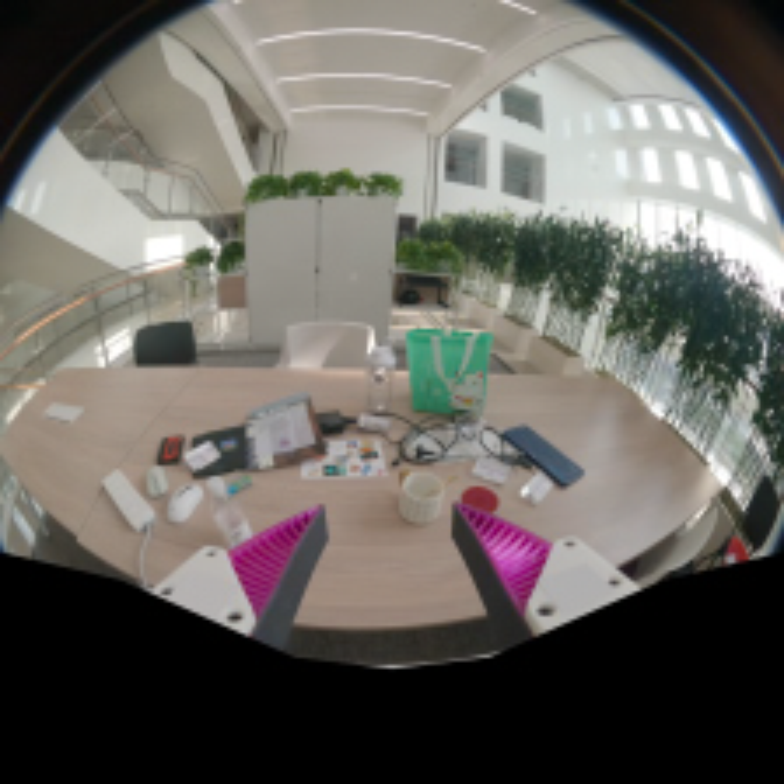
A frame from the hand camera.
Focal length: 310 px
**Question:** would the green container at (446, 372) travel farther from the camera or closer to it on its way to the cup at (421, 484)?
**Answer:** closer

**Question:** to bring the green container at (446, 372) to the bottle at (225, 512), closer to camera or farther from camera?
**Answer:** closer

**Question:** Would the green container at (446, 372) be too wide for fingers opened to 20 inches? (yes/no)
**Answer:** no

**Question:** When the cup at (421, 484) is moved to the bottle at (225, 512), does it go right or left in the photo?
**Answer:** left

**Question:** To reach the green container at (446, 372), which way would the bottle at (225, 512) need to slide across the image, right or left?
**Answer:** right

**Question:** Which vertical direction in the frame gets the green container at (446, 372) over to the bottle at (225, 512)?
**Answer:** down

